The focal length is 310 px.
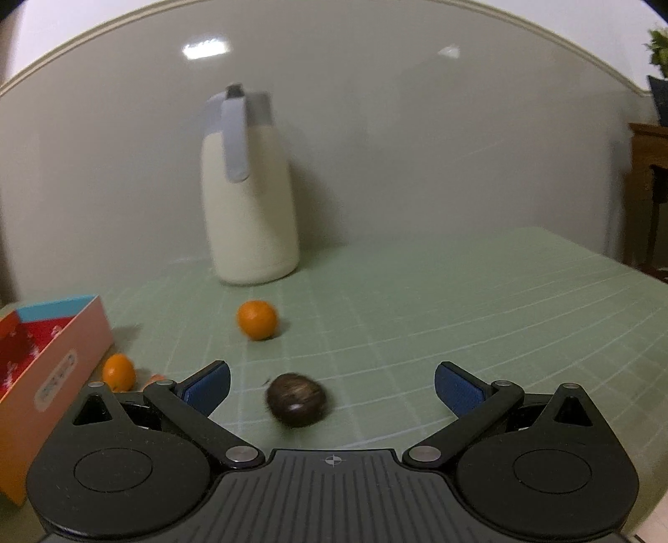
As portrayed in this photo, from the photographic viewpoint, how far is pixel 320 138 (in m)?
0.501

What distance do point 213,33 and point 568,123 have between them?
0.843 metres

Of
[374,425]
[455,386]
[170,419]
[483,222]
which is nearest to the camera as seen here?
[170,419]

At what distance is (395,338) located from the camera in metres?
0.270

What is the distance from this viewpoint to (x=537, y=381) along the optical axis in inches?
7.36

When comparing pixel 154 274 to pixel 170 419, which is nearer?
pixel 170 419

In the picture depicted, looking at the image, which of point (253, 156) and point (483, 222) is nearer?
point (253, 156)

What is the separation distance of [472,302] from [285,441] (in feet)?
0.797

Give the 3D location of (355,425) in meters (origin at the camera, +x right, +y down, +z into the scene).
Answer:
(0.015, 0.086, 0.181)

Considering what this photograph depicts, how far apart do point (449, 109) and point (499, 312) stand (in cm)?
44.0

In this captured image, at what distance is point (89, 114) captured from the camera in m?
0.396

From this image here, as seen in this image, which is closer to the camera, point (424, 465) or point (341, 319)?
point (424, 465)

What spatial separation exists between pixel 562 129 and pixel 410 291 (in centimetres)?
67.1

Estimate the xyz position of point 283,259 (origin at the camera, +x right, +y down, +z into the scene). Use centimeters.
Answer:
(-6.6, -3.7, 42.2)

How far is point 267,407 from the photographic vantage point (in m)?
0.182

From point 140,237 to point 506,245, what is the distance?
2.182 ft

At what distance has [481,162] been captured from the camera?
560 mm

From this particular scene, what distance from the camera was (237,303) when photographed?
36.4 cm

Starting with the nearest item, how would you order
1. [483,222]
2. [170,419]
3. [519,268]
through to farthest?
[170,419]
[519,268]
[483,222]

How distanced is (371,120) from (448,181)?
0.194m

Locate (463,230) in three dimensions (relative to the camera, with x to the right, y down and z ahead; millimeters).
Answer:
(272, -115, 603)

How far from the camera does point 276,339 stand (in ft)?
0.932

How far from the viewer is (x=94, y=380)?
8.76 inches
